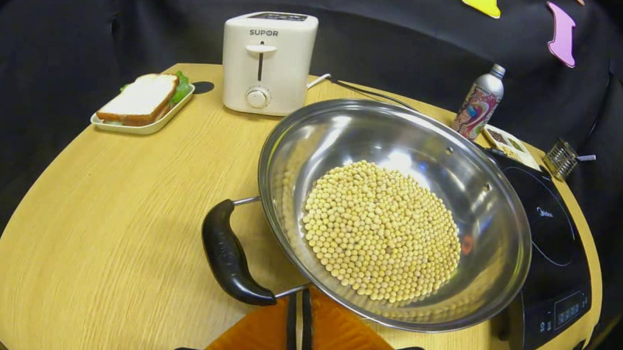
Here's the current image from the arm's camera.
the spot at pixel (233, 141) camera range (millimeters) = 299
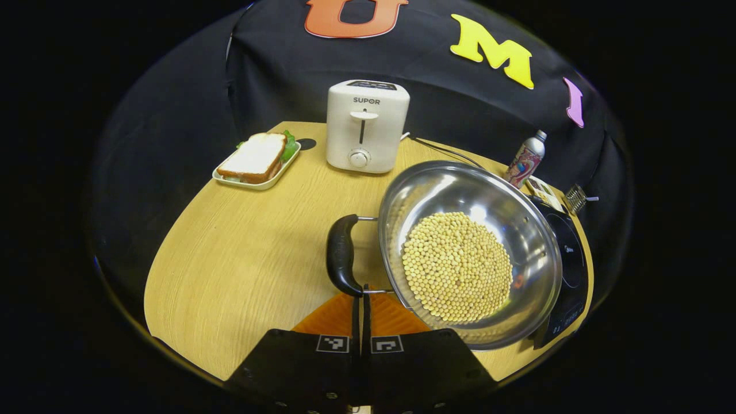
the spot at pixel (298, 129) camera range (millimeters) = 416
